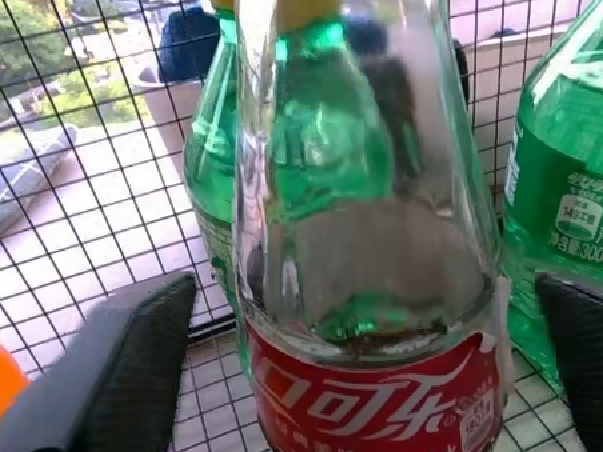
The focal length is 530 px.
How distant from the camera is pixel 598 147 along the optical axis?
14.4cm

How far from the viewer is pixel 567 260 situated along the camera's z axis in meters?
0.166

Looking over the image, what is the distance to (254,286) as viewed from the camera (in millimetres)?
93

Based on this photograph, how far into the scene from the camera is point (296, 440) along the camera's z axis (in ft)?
0.323

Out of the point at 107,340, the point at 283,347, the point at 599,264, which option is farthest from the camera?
the point at 599,264

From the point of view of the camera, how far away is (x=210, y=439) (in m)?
0.209

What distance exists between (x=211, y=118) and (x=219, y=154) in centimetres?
1.1

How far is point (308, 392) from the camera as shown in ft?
0.296

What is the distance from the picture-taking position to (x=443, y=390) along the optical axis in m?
0.088

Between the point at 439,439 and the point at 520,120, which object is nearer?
the point at 439,439

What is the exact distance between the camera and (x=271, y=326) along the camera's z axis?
91 mm

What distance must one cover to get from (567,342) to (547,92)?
0.328 ft

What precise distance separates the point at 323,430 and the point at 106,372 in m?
0.044

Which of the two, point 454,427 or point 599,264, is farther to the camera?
point 599,264

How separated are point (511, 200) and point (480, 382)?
0.107 meters

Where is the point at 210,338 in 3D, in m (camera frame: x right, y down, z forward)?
(-0.044, 0.055, 0.257)

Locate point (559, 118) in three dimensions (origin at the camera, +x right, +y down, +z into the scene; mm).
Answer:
(75, -32, 153)
